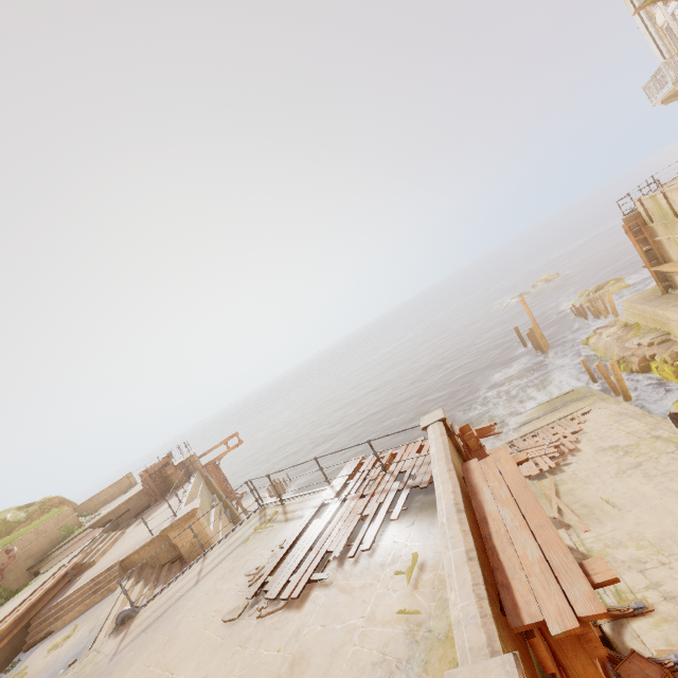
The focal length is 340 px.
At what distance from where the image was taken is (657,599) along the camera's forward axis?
23.1 ft

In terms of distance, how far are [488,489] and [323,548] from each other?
406 cm

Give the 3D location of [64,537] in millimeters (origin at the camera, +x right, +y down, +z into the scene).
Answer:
(-14622, 10565, 18031)

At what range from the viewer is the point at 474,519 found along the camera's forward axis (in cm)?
447

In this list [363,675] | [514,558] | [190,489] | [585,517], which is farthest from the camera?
[190,489]

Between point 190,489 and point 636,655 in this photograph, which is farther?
point 190,489

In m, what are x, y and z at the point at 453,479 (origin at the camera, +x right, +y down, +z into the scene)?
(1.59, 1.94, 4.68)

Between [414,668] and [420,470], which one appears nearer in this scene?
[414,668]

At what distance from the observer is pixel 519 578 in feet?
10.1

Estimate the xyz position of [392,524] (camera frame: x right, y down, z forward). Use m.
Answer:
(1.04, 3.60, 6.57)

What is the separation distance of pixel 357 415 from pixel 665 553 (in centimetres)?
4256

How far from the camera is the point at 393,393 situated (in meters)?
50.3

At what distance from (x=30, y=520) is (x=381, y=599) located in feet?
86.7

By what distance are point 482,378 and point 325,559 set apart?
32404 millimetres

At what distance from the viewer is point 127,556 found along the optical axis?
1321 cm

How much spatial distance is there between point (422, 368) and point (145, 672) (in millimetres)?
52044

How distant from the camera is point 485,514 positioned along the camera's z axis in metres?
4.06

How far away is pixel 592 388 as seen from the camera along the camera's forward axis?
66.5ft

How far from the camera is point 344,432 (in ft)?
148

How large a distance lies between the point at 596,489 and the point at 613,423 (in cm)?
566

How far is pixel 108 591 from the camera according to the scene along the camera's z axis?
1208 cm

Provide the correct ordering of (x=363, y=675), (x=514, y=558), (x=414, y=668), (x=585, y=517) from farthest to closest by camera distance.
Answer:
(x=585, y=517)
(x=363, y=675)
(x=414, y=668)
(x=514, y=558)

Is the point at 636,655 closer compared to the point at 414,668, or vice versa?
the point at 414,668
